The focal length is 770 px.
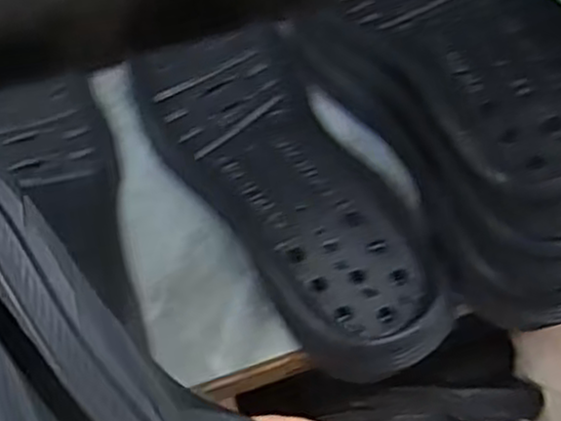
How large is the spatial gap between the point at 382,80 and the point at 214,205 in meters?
0.132

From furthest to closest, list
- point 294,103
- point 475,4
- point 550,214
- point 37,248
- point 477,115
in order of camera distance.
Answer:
1. point 294,103
2. point 475,4
3. point 477,115
4. point 550,214
5. point 37,248

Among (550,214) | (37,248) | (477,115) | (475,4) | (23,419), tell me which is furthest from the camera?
(475,4)

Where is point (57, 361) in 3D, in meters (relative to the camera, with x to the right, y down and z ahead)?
(-0.074, 0.050, 0.259)

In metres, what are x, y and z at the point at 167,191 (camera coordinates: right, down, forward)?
(-0.073, -0.012, 0.499)

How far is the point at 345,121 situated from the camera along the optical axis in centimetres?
50.6

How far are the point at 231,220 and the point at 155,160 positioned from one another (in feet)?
0.226

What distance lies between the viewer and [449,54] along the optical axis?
1.508ft

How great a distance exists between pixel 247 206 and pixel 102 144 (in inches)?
4.38

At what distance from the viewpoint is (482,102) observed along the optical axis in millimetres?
418

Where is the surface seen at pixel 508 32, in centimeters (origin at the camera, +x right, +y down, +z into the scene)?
(13.5, -10.5, 44.7)

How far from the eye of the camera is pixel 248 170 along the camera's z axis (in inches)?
19.58

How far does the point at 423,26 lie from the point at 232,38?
0.147m

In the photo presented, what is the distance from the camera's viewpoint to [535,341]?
0.967 m

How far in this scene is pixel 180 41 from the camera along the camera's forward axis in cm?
55.9

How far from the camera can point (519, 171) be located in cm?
38.6

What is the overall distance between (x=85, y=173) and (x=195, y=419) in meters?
0.281

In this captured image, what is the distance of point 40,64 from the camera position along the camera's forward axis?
0.545 meters

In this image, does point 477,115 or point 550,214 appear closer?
point 550,214

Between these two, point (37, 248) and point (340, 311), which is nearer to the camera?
point (37, 248)

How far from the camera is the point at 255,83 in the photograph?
53.2 centimetres

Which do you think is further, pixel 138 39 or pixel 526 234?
pixel 138 39

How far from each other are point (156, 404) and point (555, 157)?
0.235m
